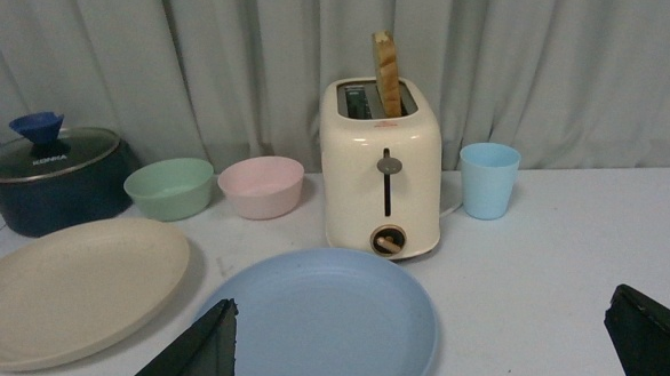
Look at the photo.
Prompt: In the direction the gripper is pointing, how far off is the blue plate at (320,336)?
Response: 230 millimetres

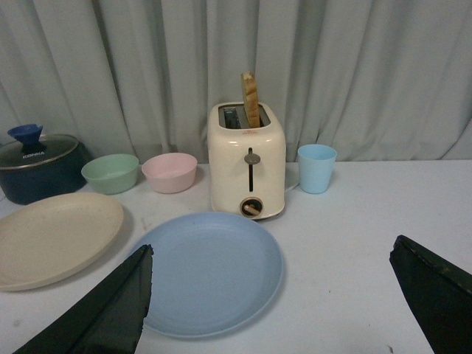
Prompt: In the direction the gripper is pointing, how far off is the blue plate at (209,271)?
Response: 226 millimetres

